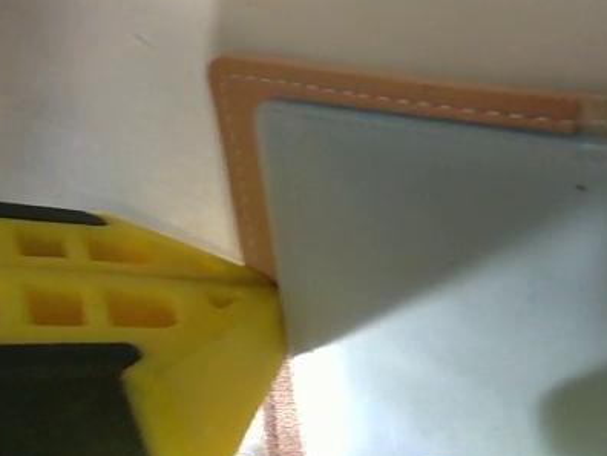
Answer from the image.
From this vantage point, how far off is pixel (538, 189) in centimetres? Depth: 7.2 centimetres.
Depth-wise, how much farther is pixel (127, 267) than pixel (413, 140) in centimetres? It's 2.3 centimetres deeper.
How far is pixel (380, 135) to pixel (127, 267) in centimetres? 4.9 centimetres or so.
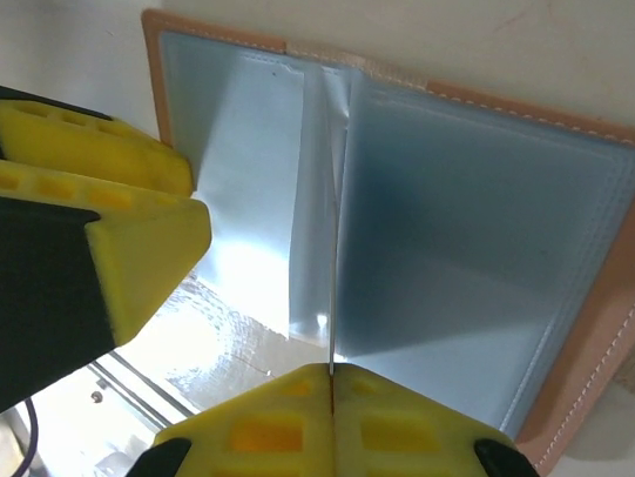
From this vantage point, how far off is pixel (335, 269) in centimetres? Depth: 14.5 centimetres.
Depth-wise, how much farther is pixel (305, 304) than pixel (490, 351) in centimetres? It's 3.8 centimetres deeper.
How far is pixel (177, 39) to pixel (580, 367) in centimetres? 15.0 centimetres or so.
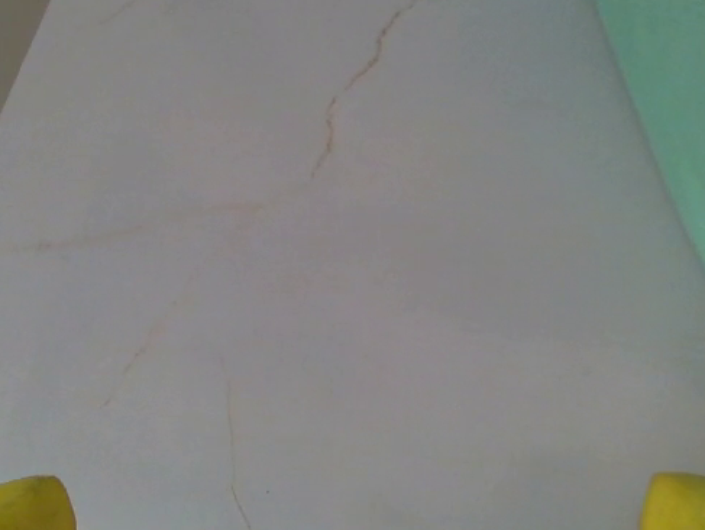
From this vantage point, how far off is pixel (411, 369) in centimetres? Depth: 17.3 centimetres.
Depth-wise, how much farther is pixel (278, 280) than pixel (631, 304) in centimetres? It's 3.9 centimetres deeper.
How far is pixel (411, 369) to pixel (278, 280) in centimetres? 5.8 centimetres or so.
